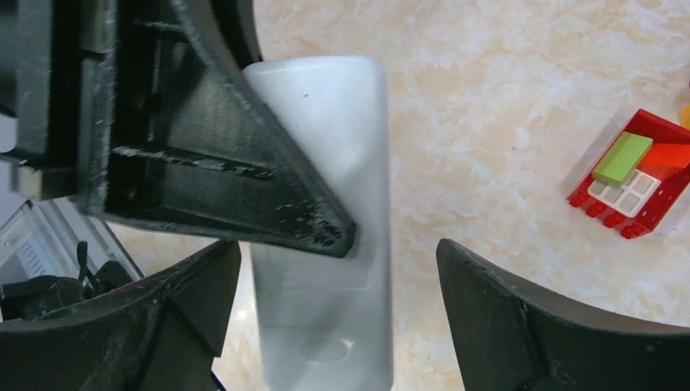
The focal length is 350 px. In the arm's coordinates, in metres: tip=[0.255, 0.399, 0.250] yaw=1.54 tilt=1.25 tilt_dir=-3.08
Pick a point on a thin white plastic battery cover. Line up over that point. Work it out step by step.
Thin white plastic battery cover: pixel (324, 309)
Spot straight below the gripper: (335, 246)
Error right in the picture ≈ -0.002 m
Error up in the picture ≈ -0.026 m
Picture right, in the arm's axes = (cos(yaw), sin(yaw)) = (cos(1.54), sin(1.54)) = (0.031, 1.000)
Picture up, in the arm's axes = (-sin(yaw), cos(yaw)) = (-1.000, 0.031)
Move = error right × picture right + error up × picture up = -0.002 × (0.031, 1.000) + (-0.026) × (-1.000, 0.031) = (0.026, -0.003) m
Target = tip + move = (0.255, 0.399) + (0.026, -0.003) = (0.281, 0.396) m
Distance to move = √(0.026² + (-0.003)²) = 0.026 m
Already lined up (within 0.02 m)? 0.026 ≥ 0.02, so no
